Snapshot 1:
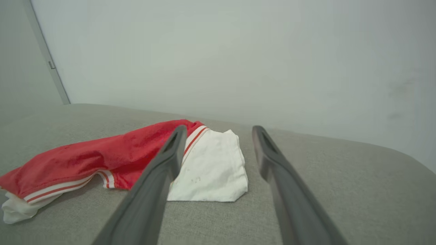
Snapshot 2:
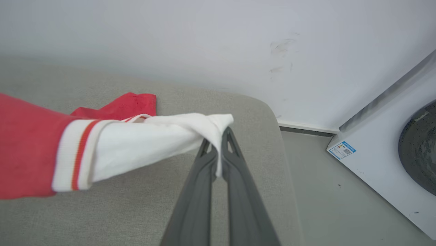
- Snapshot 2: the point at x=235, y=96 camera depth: 53.7cm.
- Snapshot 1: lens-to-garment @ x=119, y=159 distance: 25.4cm.
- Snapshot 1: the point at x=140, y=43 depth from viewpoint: 61.4cm.
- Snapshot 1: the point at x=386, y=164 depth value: 32.4cm.
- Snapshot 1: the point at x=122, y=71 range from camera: 68.7cm.
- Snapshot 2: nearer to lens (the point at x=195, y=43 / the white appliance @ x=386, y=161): The point at x=195, y=43.
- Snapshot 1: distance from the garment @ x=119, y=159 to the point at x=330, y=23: 60.5cm.
